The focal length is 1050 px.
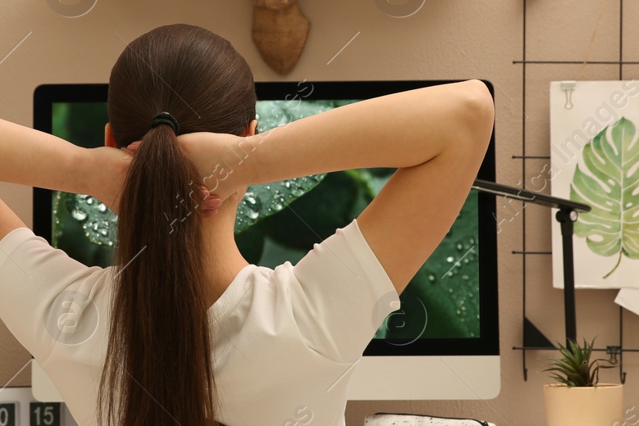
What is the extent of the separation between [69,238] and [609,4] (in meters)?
1.29

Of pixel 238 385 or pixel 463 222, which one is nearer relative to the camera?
pixel 238 385

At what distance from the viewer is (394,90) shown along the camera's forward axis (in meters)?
2.08

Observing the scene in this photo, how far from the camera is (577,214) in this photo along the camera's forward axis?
235 cm

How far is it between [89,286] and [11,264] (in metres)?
0.09

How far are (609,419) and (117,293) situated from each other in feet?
4.39

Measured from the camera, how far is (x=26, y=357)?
2282 mm

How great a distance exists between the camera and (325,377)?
966 mm

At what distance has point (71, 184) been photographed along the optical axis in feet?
3.22

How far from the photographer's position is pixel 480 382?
2.06m

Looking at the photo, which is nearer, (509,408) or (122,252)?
(122,252)

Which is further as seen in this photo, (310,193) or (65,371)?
(310,193)

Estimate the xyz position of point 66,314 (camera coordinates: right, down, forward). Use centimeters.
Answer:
(-24, 10, 100)

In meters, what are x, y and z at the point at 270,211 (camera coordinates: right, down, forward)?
(-0.10, 0.00, 2.03)

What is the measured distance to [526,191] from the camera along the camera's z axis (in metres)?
2.02

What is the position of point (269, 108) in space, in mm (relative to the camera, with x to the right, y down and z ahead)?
(-100, -208, 2080)

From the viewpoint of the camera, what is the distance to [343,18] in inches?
91.8

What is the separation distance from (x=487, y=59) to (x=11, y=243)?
5.00 feet

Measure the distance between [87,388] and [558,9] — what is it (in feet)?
5.50

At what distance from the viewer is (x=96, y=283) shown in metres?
1.01

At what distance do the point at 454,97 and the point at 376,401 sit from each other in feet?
4.57
